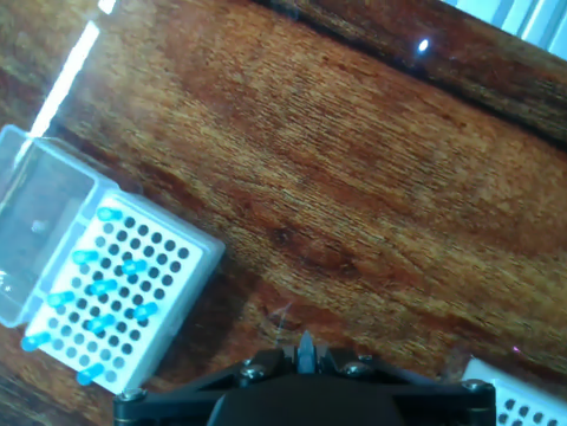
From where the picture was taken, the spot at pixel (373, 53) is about 16.0 in away.
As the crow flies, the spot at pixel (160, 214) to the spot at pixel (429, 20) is 9.8 in.
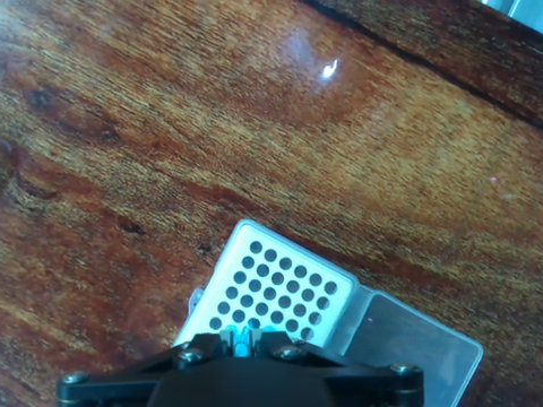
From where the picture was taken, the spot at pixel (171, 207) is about 14.7 in away.
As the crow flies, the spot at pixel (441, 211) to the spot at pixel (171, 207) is 7.9 in.
